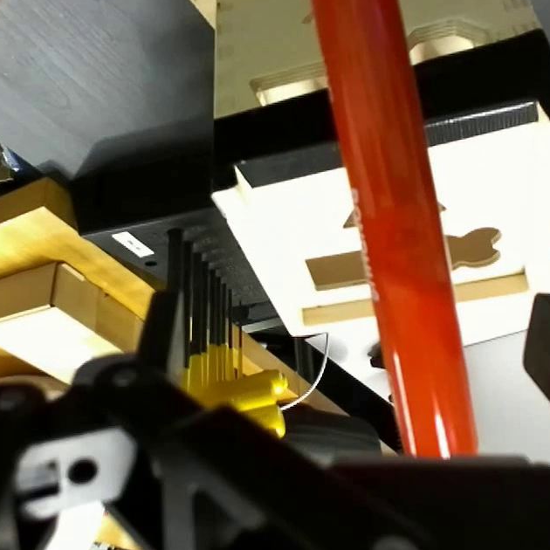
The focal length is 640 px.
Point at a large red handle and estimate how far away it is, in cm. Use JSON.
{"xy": [360, 29], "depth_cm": 14.5}
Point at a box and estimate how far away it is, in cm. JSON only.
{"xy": [46, 315], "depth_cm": 50.7}
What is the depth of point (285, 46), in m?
0.300
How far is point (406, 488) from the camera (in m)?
0.090
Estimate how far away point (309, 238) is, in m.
0.313
